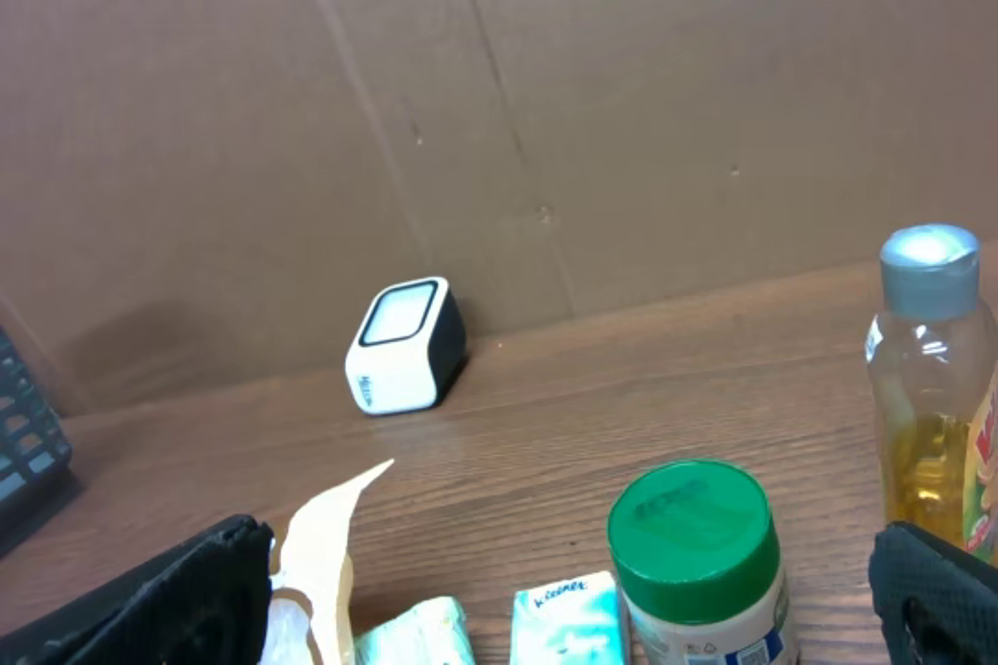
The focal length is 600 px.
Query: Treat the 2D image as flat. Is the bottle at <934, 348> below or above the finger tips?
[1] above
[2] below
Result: 1
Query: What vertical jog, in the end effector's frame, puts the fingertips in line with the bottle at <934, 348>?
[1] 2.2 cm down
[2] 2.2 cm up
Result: 1
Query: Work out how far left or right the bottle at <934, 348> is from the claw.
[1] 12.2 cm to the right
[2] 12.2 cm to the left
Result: 1
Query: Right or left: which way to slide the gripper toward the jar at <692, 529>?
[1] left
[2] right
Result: 2
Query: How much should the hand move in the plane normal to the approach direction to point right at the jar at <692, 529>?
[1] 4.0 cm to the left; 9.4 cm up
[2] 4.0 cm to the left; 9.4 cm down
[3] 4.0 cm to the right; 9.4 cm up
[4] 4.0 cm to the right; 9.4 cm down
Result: 4
